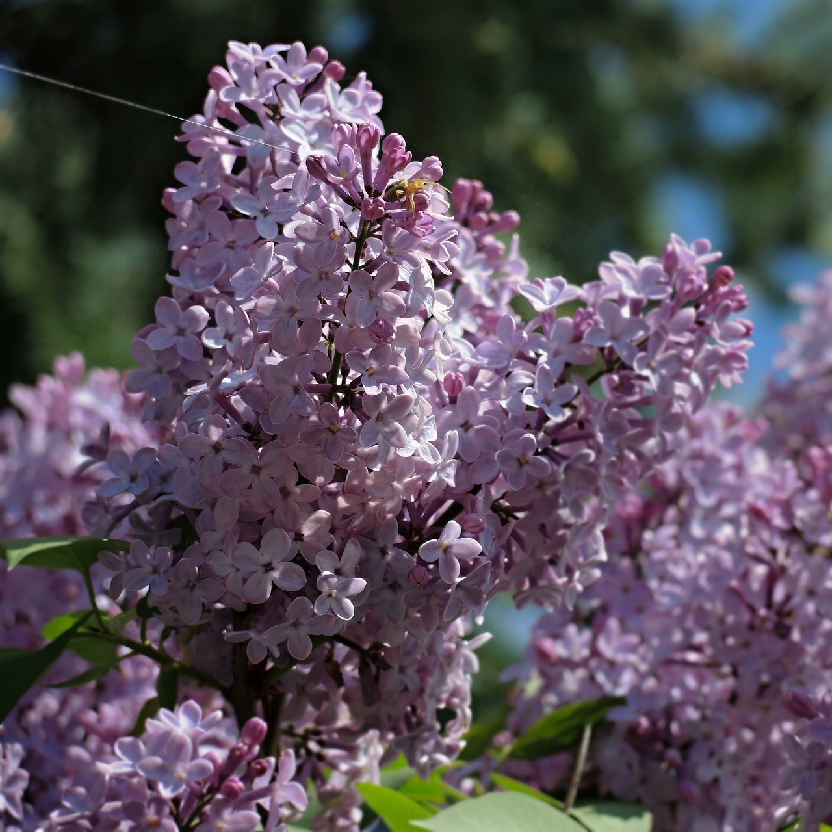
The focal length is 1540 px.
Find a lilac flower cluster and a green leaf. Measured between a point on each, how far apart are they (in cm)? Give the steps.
Lilac flower cluster: pixel (383, 415), depth ≈ 31.3 cm
Green leaf: pixel (561, 728), depth ≈ 43.5 cm
Difference across the image ≈ 10.0 cm
Depth difference = 43.5 - 31.3 = 12.2 cm
Total distance = sqrt(difference across the image^2 + depth difference^2) = sqrt(10.0^2 + 12.2^2) = 15.8 cm
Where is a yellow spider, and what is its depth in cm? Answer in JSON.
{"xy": [410, 190], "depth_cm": 31.7}
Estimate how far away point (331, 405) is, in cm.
31.2
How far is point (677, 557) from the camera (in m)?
0.45
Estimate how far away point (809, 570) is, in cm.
42.4
